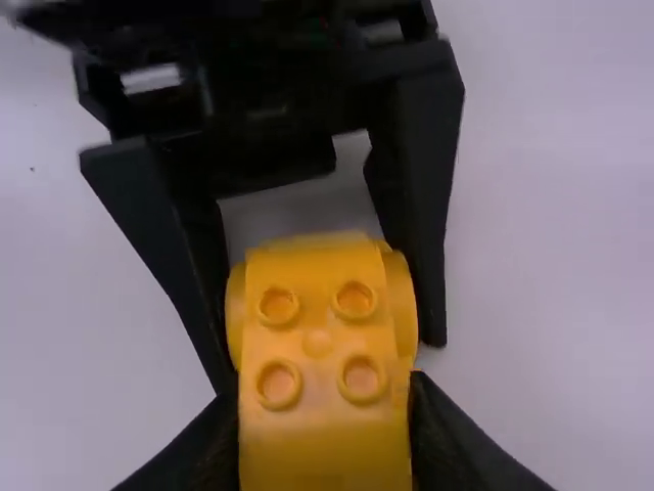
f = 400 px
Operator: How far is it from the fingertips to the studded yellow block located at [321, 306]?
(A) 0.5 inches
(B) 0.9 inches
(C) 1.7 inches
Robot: (B) 0.9 inches
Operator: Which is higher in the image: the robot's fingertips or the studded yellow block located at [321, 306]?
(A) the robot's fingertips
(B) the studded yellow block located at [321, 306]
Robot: (B) the studded yellow block located at [321, 306]
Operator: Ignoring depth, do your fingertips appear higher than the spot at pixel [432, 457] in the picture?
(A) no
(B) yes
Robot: (B) yes
